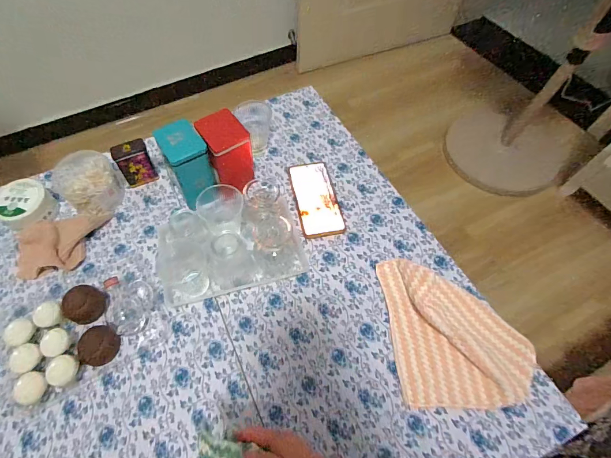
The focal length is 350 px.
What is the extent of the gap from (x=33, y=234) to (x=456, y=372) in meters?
0.728

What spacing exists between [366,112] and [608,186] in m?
0.947

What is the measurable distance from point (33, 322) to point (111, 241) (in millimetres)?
174

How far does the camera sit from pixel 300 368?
513mm

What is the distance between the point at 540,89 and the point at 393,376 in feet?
4.203

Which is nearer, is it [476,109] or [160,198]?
[160,198]

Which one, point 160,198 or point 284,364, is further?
point 160,198

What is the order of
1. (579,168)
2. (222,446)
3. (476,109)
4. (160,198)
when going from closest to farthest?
(222,446), (160,198), (579,168), (476,109)

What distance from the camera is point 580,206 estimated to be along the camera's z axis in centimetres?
147.7

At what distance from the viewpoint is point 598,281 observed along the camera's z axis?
1247 mm

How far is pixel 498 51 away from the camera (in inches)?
58.76

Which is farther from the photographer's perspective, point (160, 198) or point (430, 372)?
point (160, 198)

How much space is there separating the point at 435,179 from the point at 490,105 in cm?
36.0

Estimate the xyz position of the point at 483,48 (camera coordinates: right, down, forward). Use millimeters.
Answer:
(739, -765, 1566)

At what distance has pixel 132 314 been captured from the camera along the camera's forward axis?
523 millimetres

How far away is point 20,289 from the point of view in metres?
0.533

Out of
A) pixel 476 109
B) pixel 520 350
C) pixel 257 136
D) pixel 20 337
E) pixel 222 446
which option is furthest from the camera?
pixel 476 109

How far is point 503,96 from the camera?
1.485 meters

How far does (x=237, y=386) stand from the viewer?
0.494 metres

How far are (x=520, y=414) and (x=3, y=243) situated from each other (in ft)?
2.866

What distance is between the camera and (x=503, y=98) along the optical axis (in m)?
1.486

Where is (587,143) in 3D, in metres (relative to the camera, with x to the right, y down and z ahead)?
(1.018, -0.313, 1.398)

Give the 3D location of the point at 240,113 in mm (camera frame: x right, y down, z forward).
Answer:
(-143, -248, 735)
